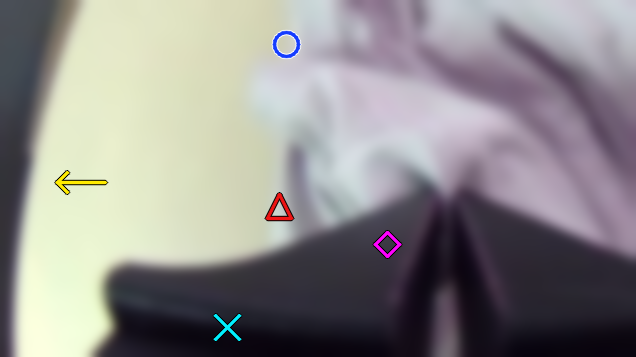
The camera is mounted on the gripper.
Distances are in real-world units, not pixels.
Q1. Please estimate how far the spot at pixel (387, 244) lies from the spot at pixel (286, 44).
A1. 23.2 cm

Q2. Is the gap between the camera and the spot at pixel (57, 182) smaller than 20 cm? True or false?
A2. false

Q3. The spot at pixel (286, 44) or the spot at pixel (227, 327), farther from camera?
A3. the spot at pixel (286, 44)

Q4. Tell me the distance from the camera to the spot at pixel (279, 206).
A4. 24.5 cm

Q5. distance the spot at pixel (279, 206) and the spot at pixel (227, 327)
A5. 20.1 cm

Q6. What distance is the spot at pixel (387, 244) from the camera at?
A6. 7.0 cm

